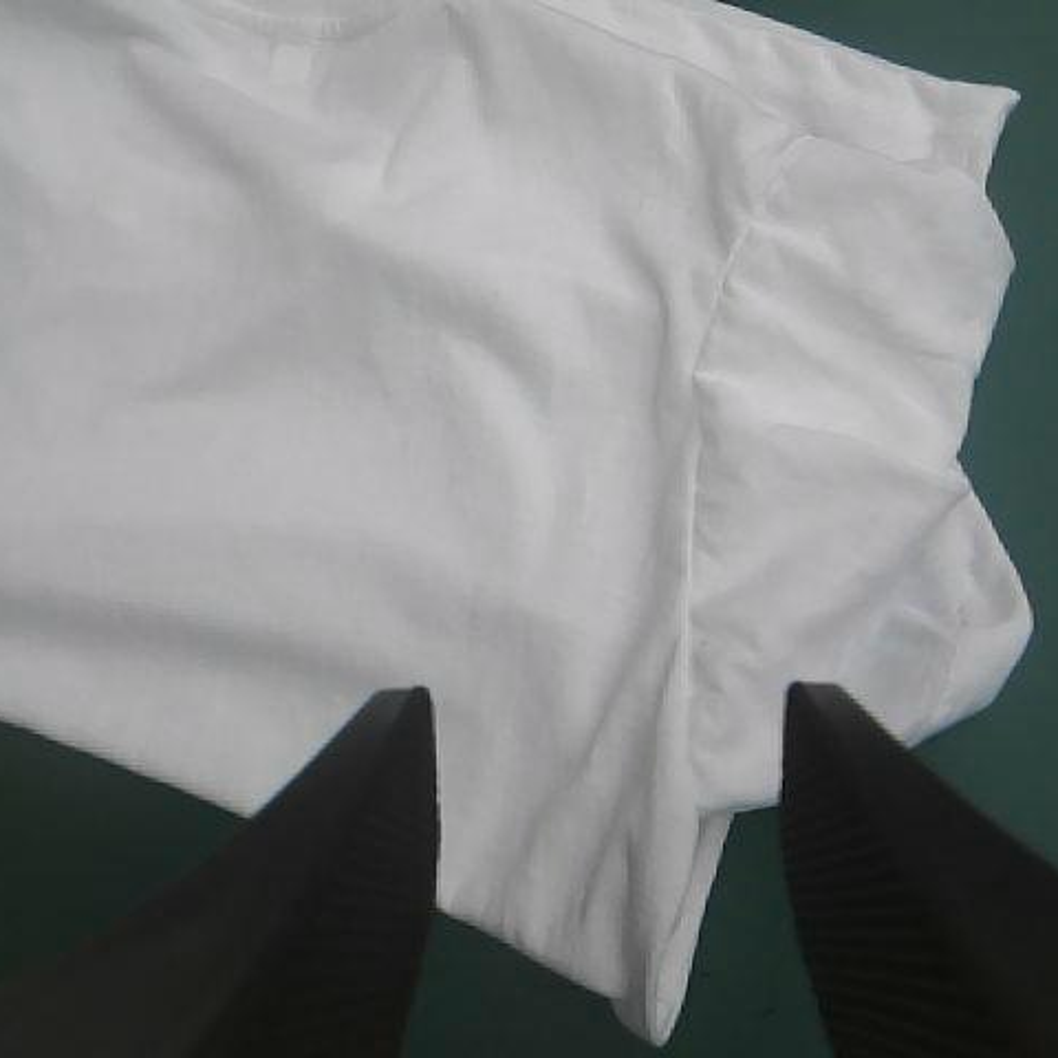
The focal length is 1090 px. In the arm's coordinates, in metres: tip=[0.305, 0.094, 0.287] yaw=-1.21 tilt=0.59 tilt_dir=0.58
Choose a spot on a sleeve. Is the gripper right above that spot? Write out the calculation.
Sleeve: at (847, 560)
Spot straight below the gripper: (682, 733)
Error right in the image ≈ 0.048 m
Error up in the image ≈ 0.049 m
Image right, in the arm's axes = (cos(yaw), sin(yaw)) = (cos(-1.21), sin(-1.21)) = (0.353, -0.936)
Image up, in the arm's axes = (-sin(yaw), cos(yaw)) = (0.936, 0.353)
Move = error right · image right + error up · image up = 0.048 · (0.353, -0.936) + 0.049 · (0.936, 0.353) = (0.063, -0.028) m
New position = tip + move = (0.305, 0.094) + (0.063, -0.028) = (0.368, 0.066) m
Length of the move = √(0.063² + (-0.028)²) = 0.069 m
Lined up (within 0.02 m)? 0.069 ≥ 0.02, so no
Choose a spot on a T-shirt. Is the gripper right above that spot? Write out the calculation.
T-shirt: at (505, 353)
Spot straight below the gripper: (682, 733)
Error right in the image ≈ -0.056 m
Error up in the image ≈ 0.115 m
Image right, in the arm's axes = (cos(yaw), sin(yaw)) = (cos(-1.21), sin(-1.21)) = (0.353, -0.936)
Image up, in the arm's axes = (-sin(yaw), cos(yaw)) = (0.936, 0.353)
Move = error right · image right + error up · image up = -0.056 · (0.353, -0.936) + 0.115 · (0.936, 0.353) = (0.088, 0.093) m
New position = tip + move = (0.305, 0.094) + (0.088, 0.093) = (0.393, 0.187) m
Length of the move = √(0.088² + 0.093²) = 0.128 m
Lined up (within 0.02 m)? 0.128 ≥ 0.02, so no
